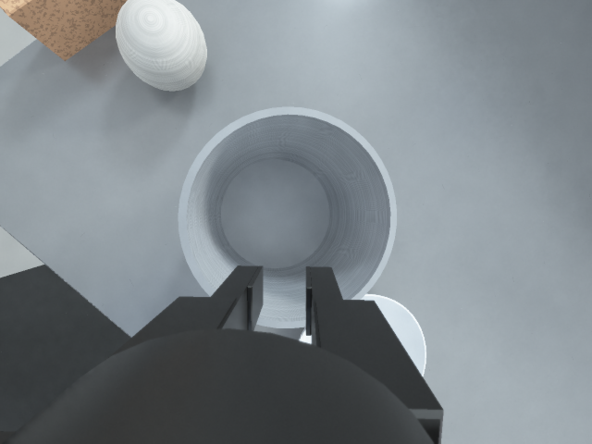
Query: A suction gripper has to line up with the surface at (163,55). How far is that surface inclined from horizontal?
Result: about 39 deg
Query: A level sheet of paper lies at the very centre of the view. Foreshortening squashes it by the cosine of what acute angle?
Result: about 11 deg
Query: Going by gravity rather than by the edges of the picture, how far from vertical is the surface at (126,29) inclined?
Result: about 55 deg
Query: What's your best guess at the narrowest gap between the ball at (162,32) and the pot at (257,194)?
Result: about 6.9 centimeters
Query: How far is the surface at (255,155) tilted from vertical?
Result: about 11 deg
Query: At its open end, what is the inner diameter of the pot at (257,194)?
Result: about 13.6 centimeters
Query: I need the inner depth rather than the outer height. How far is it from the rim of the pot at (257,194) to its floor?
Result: about 10.2 centimeters
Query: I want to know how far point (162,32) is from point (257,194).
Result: about 14.5 centimeters
